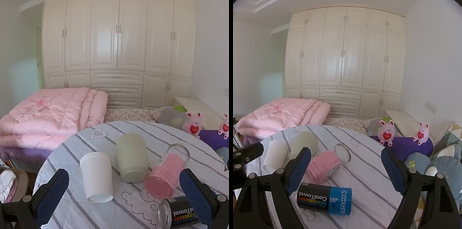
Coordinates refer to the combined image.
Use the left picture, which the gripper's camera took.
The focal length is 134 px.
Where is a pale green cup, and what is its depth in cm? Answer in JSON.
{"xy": [131, 157], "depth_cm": 28.3}
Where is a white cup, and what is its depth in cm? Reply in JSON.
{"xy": [96, 177], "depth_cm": 24.1}
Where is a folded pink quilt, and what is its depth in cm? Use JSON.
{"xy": [50, 118], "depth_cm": 84.7}
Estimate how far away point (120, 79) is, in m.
1.871
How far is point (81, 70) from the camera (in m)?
1.773
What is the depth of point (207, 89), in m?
1.459
